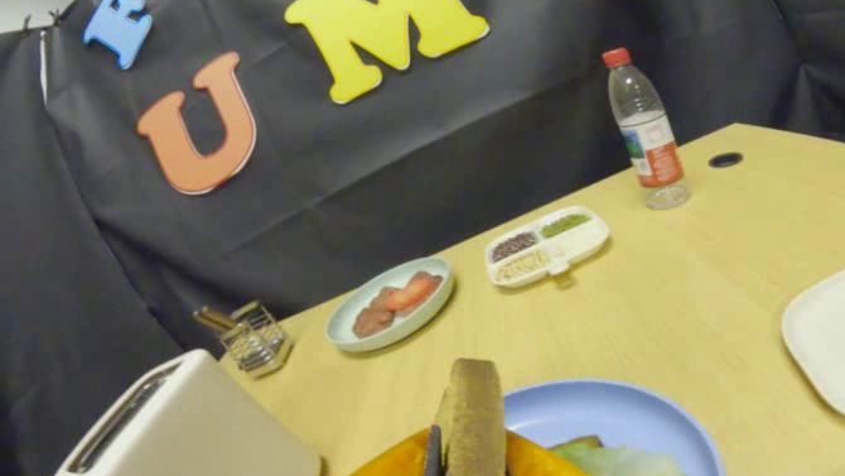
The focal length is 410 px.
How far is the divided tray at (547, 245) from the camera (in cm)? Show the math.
Real size: about 17.1 cm
Opposite edges: (488, 273), (605, 222)
Apparent size = sqrt((605 - 488)^2 + (273 - 222)^2) = 128 px
Distance from the camera = focal length * real size / apparent size = 410 * 17.1 / 128 = 54.8 cm
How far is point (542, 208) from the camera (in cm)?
69.9
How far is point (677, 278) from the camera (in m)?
0.355
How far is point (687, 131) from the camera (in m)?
0.788
